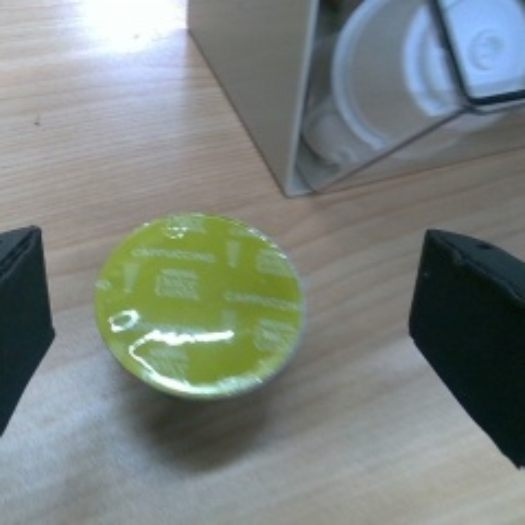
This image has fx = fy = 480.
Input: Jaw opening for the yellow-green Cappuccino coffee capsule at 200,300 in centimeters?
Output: 5.2 cm
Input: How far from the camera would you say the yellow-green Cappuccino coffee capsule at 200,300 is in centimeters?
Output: 12.0 cm
